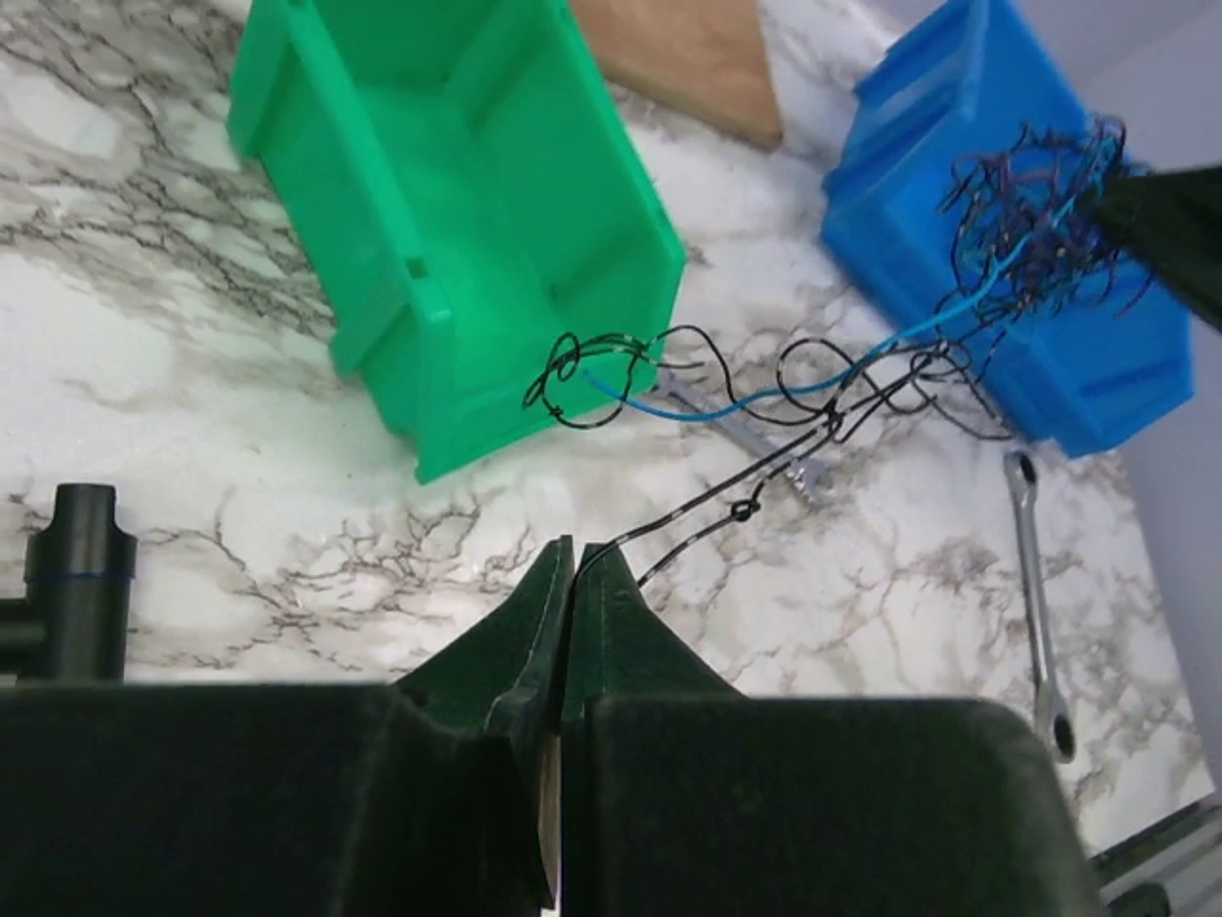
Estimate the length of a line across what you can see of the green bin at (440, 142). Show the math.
Actual size: about 12.9 cm
Edge pixels: (311, 255), (616, 114)
Size in pixels = sqrt((616 - 311)^2 + (255 - 114)^2) = 336 px
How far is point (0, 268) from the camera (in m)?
0.226
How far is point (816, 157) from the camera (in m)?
0.538
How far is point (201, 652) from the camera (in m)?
0.231
